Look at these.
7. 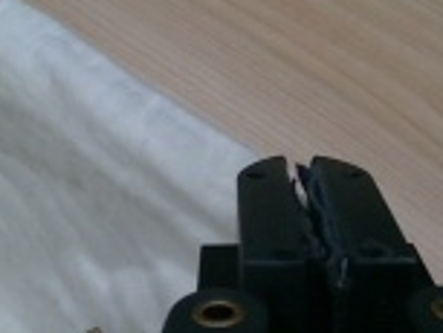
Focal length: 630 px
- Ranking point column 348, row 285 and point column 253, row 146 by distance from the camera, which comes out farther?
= point column 253, row 146
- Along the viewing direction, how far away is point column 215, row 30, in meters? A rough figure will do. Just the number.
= 0.26
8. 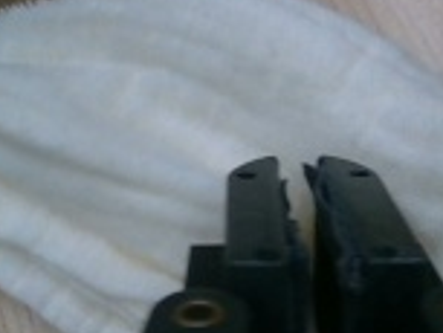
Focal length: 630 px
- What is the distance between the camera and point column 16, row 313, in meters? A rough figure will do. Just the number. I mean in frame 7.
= 0.18
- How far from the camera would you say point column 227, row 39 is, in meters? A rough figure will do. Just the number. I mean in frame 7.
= 0.26
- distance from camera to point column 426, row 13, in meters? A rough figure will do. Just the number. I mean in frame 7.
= 0.27
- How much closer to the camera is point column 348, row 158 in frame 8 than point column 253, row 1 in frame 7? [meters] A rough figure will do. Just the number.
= 0.18
